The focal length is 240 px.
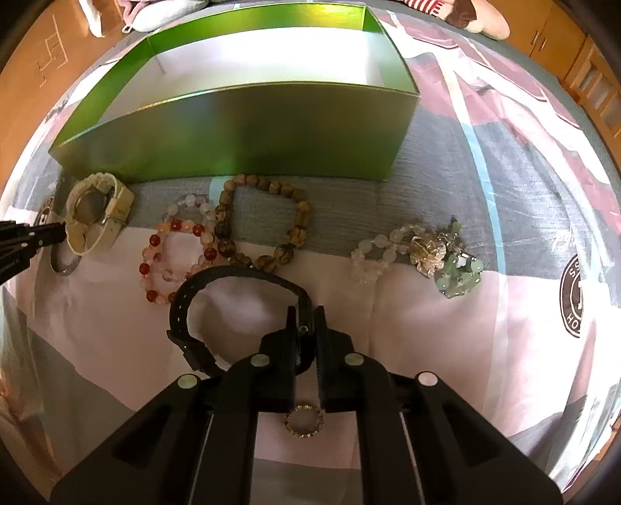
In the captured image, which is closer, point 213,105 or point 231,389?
point 231,389

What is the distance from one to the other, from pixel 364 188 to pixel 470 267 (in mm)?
86

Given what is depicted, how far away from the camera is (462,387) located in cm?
10.9

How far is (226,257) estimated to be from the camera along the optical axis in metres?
0.14

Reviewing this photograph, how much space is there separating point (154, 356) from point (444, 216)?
0.696ft

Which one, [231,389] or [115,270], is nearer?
[231,389]

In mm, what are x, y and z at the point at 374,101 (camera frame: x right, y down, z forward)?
(30, -68, 88)

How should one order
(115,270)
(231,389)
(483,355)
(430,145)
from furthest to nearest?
(430,145) > (115,270) > (483,355) > (231,389)

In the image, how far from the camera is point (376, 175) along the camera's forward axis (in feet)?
0.47

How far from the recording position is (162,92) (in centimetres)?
19.9

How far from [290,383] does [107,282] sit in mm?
161

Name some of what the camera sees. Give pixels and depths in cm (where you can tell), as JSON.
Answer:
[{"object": "small gold ring", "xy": [304, 421]}, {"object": "cream watch", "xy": [95, 217]}, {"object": "black watch", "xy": [217, 310], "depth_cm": 12.8}, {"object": "red-and-pink bead bracelet", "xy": [174, 256]}, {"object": "brown bead bracelet", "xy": [264, 221]}, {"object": "open green box", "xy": [248, 128], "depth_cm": 11.0}]

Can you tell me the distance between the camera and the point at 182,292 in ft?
0.38

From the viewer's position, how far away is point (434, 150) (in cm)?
16.2

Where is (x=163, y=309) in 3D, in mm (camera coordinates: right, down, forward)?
(-90, 35, 128)

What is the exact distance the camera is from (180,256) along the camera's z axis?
138 millimetres

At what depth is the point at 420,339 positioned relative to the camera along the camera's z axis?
0.12 metres

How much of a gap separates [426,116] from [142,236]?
10.20 inches
